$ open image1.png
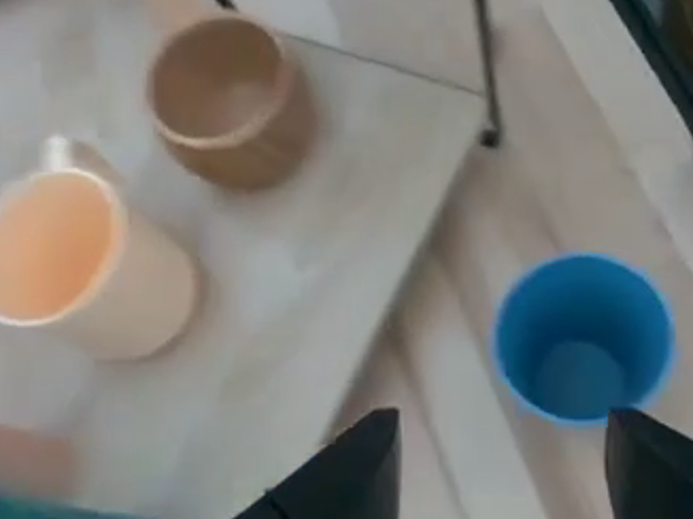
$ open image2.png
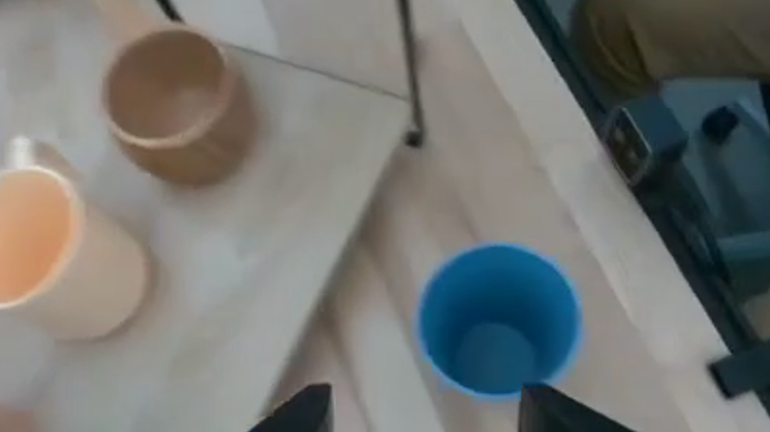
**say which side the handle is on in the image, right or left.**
Left.

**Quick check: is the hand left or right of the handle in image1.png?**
Right.

